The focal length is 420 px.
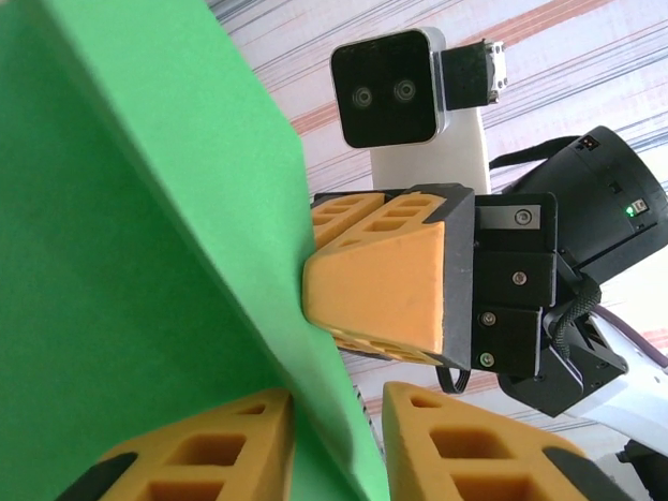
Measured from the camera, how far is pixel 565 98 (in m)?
0.59

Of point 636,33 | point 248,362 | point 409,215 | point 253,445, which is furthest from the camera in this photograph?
point 636,33

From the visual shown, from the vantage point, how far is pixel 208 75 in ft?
0.25

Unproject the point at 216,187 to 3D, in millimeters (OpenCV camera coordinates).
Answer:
(-21, -11, 74)

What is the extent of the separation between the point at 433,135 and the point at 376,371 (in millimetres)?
655

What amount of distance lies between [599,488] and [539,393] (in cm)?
21.5

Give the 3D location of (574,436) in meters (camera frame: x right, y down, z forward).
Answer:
(0.359, 0.277, 0.622)

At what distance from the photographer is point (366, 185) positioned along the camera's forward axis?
2.271 ft

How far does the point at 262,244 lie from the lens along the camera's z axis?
0.279ft

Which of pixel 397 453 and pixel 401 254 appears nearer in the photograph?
pixel 397 453

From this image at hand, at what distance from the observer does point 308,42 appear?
67.0 centimetres

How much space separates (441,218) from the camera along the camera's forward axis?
107 millimetres

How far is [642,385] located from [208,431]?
0.30m

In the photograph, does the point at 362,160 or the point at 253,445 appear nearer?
the point at 253,445

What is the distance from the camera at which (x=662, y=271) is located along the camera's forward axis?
0.54 m

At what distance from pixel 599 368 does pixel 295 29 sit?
640 millimetres

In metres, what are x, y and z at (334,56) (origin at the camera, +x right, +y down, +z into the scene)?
(0.000, -0.078, 0.167)

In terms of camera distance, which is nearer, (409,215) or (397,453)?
(397,453)

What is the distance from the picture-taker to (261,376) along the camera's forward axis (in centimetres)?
9.4

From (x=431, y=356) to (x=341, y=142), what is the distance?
61.5 cm

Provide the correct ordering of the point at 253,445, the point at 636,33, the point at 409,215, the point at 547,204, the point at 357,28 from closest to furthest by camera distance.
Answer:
the point at 253,445 → the point at 409,215 → the point at 547,204 → the point at 636,33 → the point at 357,28

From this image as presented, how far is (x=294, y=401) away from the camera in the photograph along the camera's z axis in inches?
3.57

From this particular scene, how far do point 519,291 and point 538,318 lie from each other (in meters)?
0.01
